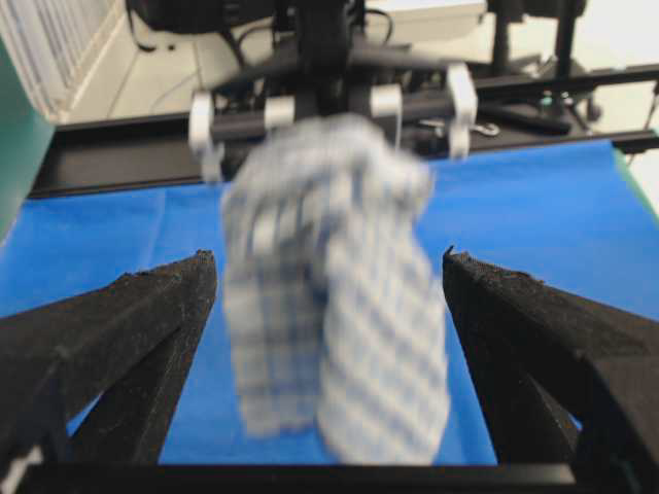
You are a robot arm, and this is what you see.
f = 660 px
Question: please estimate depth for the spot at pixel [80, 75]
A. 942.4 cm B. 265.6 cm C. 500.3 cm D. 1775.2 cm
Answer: B

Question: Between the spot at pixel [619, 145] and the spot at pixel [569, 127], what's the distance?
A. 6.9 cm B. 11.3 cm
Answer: A

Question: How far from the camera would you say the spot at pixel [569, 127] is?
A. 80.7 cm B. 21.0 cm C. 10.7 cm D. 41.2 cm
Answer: A

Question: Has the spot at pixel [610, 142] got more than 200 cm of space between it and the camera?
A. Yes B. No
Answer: B

